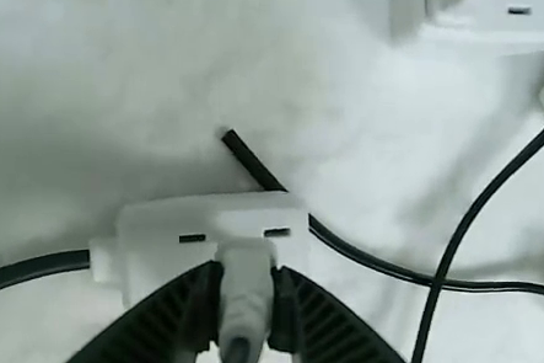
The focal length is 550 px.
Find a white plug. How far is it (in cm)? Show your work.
Location: (243, 309)
Edges: (220, 305), (273, 303)
Apparent size = √((273 - 220)² + (305 - 303)²) = 53 px
Physical size ≈ 1.2 cm
Distance = focal length × physical size / apparent size = 550 × 1.2 / 53 = 12.5 cm
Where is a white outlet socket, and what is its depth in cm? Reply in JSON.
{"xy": [187, 227], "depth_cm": 15.2}
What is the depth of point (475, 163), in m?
0.193
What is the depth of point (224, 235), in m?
0.156
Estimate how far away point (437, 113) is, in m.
0.188
